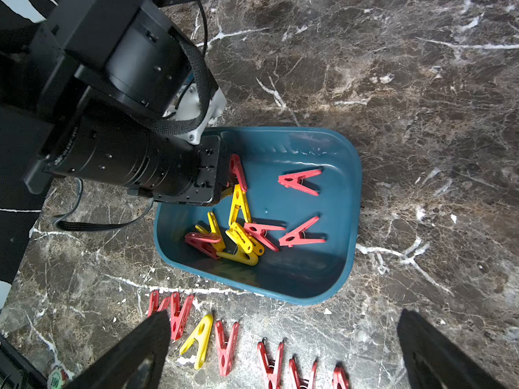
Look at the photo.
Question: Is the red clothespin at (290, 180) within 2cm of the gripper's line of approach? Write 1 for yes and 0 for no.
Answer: 0

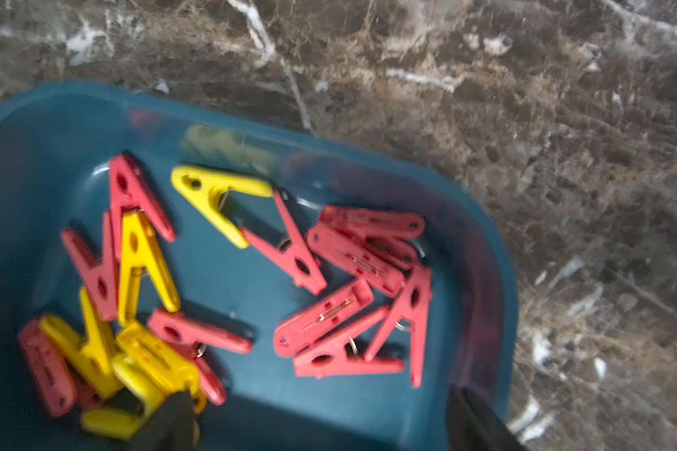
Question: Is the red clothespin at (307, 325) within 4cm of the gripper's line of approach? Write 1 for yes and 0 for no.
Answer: 0

